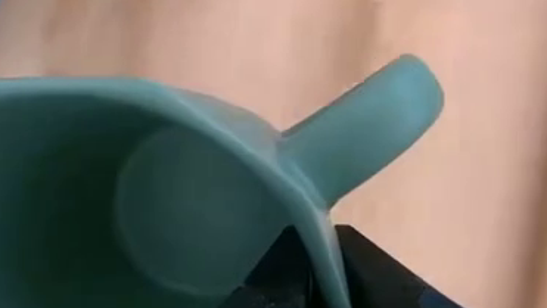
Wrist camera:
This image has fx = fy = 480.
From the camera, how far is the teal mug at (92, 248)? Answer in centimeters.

In camera coordinates, the teal mug at (92, 248) has a depth of 14.1 centimeters.

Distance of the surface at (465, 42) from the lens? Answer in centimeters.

The surface at (465, 42) appears at a camera distance of 26.0 centimeters.

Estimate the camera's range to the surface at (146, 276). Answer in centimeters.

The estimated depth of the surface at (146, 276) from the camera is 15.1 centimeters.

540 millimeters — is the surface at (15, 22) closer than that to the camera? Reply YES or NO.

YES

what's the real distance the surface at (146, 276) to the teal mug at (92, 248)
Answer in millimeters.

Straight-line distance, the surface at (146, 276) to the teal mug at (92, 248): 20 millimeters.

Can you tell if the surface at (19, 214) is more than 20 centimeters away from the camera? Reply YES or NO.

NO

